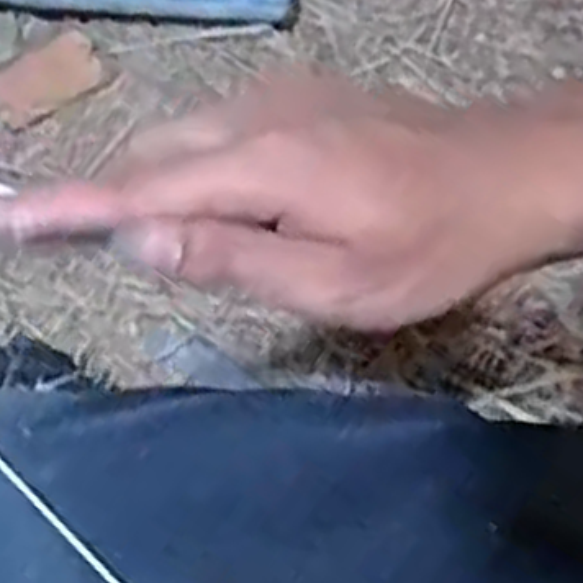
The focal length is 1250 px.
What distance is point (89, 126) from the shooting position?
0.972 m

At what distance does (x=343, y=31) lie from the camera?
40.12 inches

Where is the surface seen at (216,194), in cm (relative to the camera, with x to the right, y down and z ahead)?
(-2.1, -2.7, 35.4)

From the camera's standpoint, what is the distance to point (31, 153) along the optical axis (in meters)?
0.958

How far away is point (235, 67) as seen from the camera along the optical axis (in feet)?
3.284

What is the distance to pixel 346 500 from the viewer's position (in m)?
0.458

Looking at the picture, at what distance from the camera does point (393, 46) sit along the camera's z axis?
1017mm

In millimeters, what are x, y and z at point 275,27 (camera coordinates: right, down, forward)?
(-14, -206, 992)

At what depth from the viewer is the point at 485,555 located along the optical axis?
17.82 inches

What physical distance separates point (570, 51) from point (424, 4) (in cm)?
12.3

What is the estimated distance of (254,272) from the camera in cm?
36.3

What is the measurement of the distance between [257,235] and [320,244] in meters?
0.018

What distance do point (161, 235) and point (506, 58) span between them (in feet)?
2.396

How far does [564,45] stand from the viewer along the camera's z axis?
1.046 m

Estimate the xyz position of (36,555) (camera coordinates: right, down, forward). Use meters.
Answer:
(-0.079, 0.082, 0.378)
